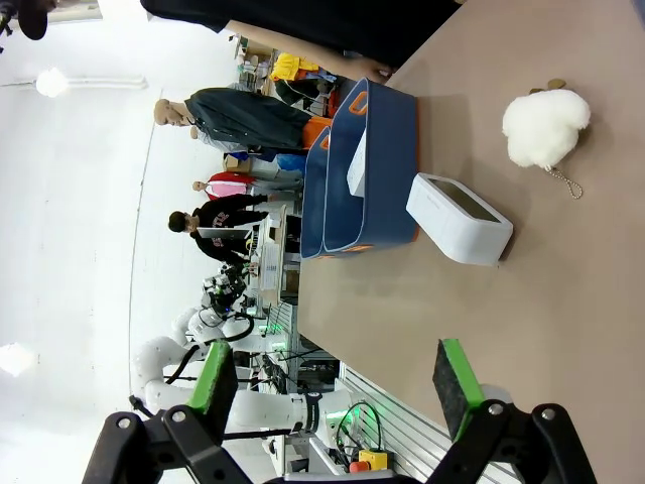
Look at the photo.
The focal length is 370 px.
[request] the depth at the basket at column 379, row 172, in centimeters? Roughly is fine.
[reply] 51 cm
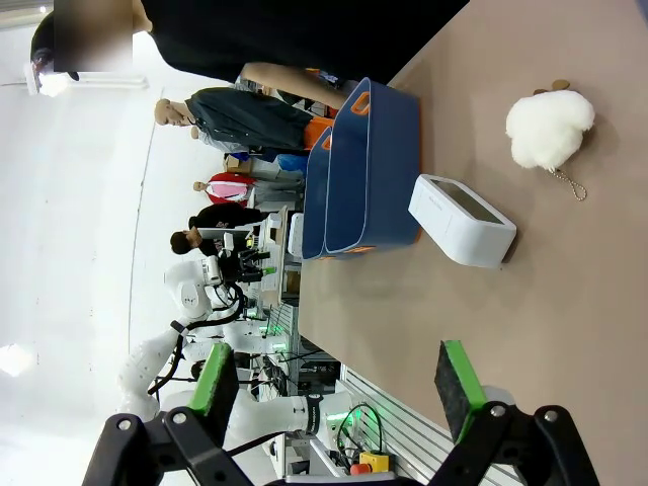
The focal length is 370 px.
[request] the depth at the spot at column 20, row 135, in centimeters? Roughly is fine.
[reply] 345 cm
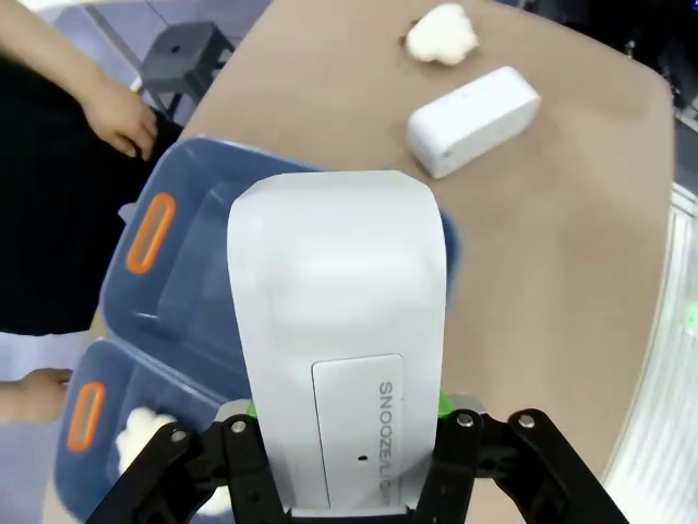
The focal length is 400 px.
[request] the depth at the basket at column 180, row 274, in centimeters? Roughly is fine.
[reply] 39 cm
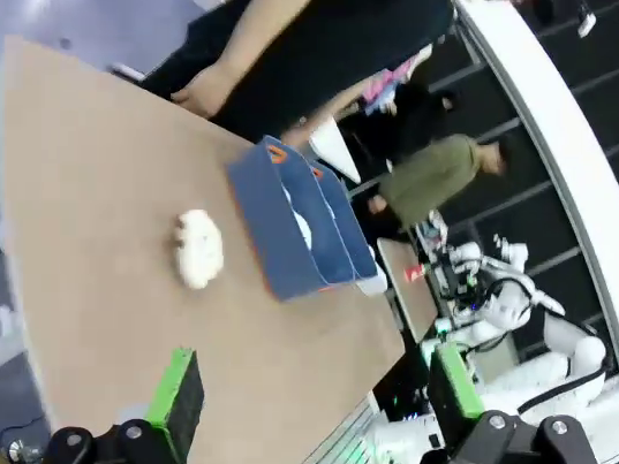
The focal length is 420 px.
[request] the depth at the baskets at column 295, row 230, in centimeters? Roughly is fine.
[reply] 65 cm
